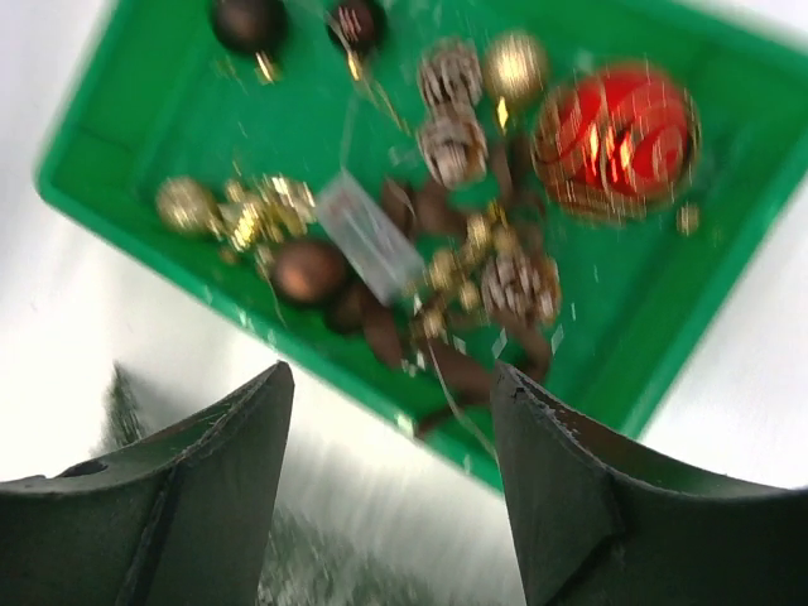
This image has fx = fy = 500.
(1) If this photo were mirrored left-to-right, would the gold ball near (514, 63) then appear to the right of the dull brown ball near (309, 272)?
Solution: No
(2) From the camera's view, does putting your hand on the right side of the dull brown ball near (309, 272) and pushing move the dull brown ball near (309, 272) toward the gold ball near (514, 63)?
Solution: No
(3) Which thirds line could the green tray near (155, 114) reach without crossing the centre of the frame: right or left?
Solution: Left
